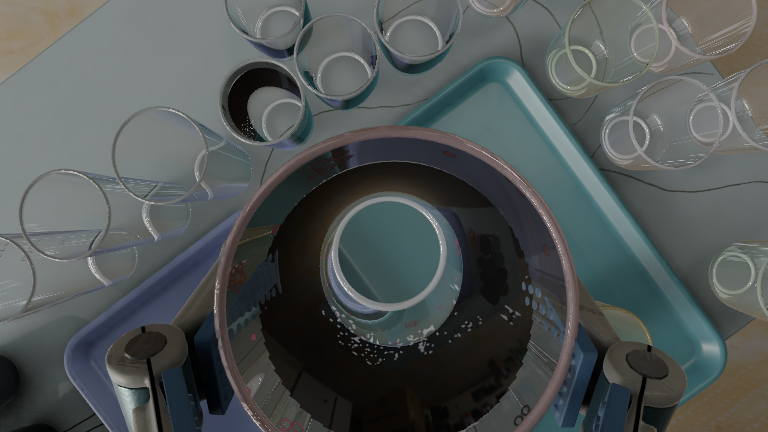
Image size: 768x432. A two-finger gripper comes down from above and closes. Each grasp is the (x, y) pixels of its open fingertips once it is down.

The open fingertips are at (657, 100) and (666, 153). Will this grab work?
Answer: No

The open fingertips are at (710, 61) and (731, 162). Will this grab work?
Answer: No

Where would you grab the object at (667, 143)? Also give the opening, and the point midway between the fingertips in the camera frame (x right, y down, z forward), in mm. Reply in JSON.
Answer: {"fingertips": [[650, 76], [674, 176]], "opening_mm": 83, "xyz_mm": [226, -73, 375]}

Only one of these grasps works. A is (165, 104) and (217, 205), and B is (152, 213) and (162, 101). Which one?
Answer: A

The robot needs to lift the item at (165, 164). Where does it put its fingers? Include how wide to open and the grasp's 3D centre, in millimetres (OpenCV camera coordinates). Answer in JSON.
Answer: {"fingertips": [[185, 217], [196, 106]], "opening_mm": 80, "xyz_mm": [-138, -39, 331]}

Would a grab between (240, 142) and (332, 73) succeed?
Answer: No

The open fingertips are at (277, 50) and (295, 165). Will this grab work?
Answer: Yes

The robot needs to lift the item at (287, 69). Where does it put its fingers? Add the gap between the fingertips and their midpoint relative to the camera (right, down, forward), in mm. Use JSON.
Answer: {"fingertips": [[219, 82], [330, 100]], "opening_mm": 87, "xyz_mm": [-84, -97, 358]}

